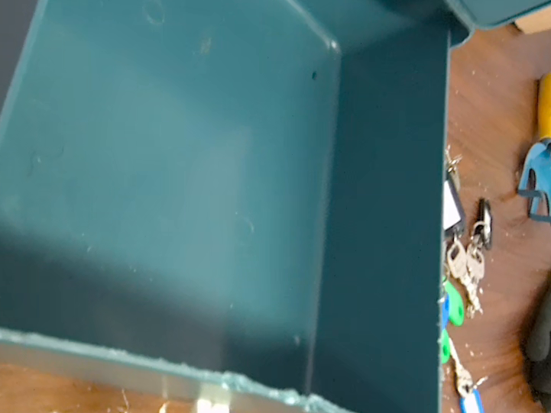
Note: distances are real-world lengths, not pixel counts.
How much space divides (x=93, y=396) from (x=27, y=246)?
2.00 inches

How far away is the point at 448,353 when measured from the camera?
36.4 cm

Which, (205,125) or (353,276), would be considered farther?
(353,276)

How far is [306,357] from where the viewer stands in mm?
237

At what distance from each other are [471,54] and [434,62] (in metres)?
0.276

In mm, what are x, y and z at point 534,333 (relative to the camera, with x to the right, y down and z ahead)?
(210, 102, 489)

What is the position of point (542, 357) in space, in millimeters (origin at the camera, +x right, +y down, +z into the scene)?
(211, 117, 475)

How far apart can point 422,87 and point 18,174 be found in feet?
0.597

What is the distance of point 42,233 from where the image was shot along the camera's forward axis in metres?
0.150

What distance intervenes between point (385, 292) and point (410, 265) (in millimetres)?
15

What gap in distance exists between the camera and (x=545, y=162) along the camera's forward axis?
1.945ft

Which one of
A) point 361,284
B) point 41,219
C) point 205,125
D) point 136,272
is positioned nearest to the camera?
point 41,219

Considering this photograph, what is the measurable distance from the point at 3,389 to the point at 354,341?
0.480 ft

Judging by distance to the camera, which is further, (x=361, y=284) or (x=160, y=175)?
(x=361, y=284)

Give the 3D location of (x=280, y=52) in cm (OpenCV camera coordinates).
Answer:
(0.0, -6.8, 25.5)

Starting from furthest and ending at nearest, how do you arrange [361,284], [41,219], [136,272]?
[361,284] > [136,272] > [41,219]

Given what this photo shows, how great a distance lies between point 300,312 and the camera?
240 mm

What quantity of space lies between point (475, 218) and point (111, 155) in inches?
13.78

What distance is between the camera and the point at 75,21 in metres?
0.171

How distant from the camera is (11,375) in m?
0.137

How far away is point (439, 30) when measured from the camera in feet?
0.850

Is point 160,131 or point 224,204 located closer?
point 160,131

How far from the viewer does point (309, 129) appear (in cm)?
26.4
